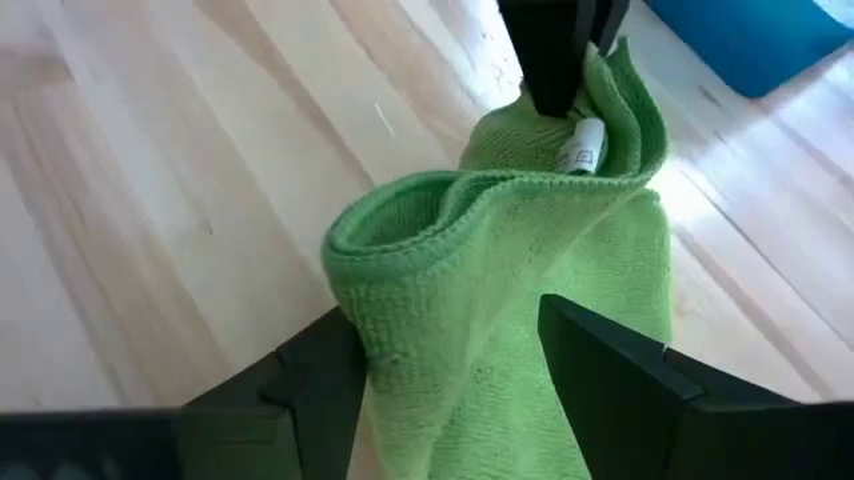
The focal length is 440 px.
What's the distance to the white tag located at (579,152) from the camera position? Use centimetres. 12.4
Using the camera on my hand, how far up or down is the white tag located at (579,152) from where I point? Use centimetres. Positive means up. 3.5
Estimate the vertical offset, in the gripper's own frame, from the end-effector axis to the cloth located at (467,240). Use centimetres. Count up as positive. 2.3
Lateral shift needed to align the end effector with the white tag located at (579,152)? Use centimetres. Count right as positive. 3.4
